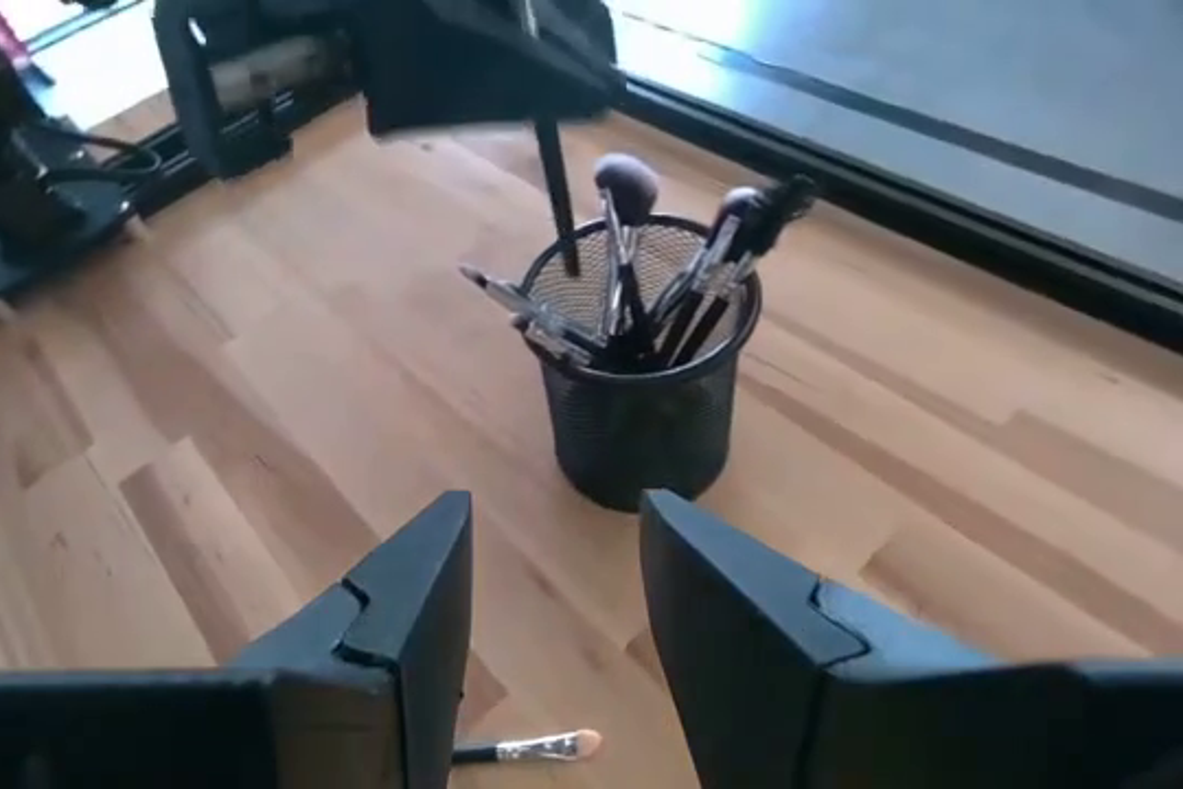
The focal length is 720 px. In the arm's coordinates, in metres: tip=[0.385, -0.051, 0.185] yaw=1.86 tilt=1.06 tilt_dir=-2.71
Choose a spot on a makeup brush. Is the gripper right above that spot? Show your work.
Makeup brush: at (570, 746)
Spot straight below the gripper: (660, 781)
Offset right in the picture: about -0.031 m
Offset up in the picture: about 0.012 m
Picture right, in the arm's axes = (cos(yaw), sin(yaw)) = (cos(1.86), sin(1.86)) = (-0.285, 0.958)
Picture up, in the arm's axes = (-sin(yaw), cos(yaw)) = (-0.958, -0.285)
Move = offset right * picture right + offset up * picture up = -0.031 * (-0.285, 0.958) + 0.012 * (-0.958, -0.285) = (-0.003, -0.033) m
Goal = tip + move = (0.385, -0.051) + (-0.003, -0.033) = (0.382, -0.084) m
Length of the move = sqrt((-0.003)^2 + (-0.033)^2) = 0.033 m
Lined up (within 0.02 m)? 0.033 >= 0.02, so no
